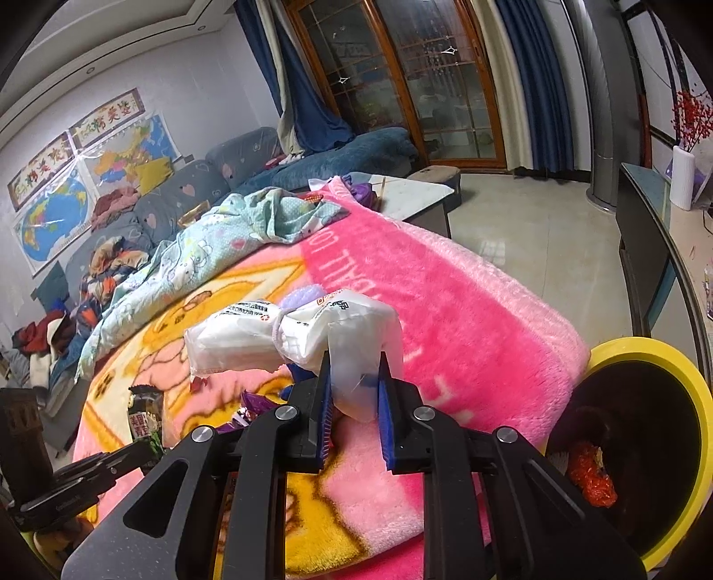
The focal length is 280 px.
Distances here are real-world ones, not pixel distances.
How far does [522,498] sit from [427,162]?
2.649 m

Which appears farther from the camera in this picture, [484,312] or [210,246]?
[210,246]

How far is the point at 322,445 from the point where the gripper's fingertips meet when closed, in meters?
0.061

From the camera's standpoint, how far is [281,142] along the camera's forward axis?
2.273 metres

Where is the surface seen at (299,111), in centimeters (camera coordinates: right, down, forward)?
(-52.9, -174.9, 217.9)

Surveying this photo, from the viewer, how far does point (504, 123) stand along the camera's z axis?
1.429 m

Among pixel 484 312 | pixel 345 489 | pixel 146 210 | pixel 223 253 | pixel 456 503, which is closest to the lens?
pixel 456 503

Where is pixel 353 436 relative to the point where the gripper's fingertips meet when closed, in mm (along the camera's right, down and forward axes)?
(-2, 77, 68)

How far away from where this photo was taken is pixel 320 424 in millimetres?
75

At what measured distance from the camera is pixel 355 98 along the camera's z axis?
2228mm

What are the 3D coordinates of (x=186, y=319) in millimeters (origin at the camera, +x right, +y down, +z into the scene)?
(-318, 49, 449)

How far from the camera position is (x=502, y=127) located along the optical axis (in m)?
1.498

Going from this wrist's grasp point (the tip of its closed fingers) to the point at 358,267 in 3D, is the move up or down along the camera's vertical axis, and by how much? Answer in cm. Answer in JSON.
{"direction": "up", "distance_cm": 7.3}

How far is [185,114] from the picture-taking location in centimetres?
213.8

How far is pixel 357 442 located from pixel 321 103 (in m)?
2.866

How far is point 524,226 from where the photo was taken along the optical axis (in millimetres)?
1246

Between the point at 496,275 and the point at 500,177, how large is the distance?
198.7cm

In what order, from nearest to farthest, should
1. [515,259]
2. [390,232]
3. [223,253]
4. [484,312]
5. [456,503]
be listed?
[456,503] < [484,312] < [390,232] < [223,253] < [515,259]

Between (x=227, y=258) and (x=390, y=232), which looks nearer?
(x=390, y=232)

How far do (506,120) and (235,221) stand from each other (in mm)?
1885

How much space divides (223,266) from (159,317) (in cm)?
20.2

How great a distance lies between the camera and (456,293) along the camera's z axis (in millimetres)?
279

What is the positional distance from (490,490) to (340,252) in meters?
0.399

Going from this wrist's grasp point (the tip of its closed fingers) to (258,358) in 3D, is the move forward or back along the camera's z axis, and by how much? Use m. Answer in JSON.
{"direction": "forward", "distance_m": 0.033}

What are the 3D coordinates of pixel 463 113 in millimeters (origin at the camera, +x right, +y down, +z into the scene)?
(931, -1529, 1838)

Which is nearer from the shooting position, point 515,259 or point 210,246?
point 210,246

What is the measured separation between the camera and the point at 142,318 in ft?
1.654
